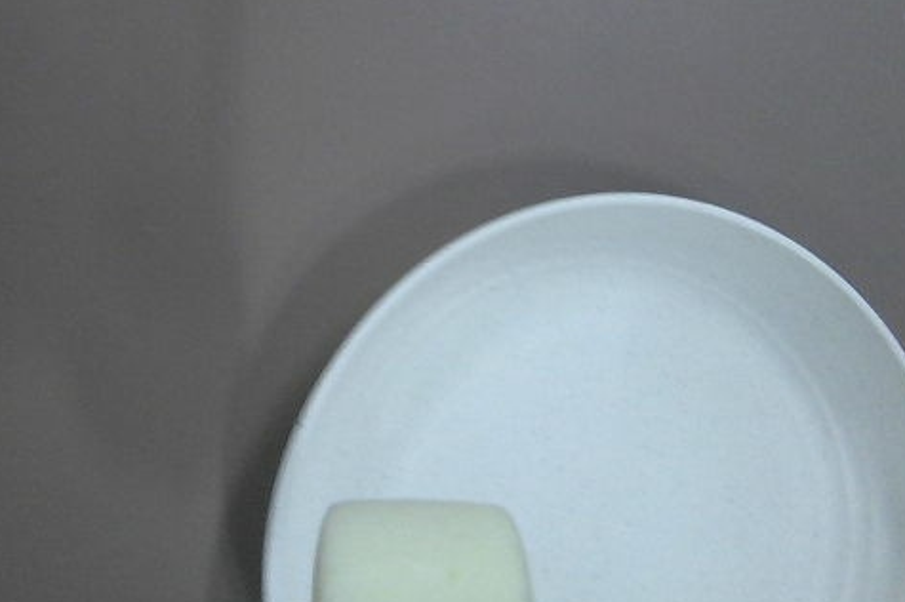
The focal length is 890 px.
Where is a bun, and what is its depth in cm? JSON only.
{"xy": [425, 566], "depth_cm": 13.6}
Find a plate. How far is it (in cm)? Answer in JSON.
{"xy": [660, 397], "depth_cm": 26.8}
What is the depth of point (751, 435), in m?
0.27
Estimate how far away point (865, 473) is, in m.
0.27
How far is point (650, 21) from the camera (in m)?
0.28
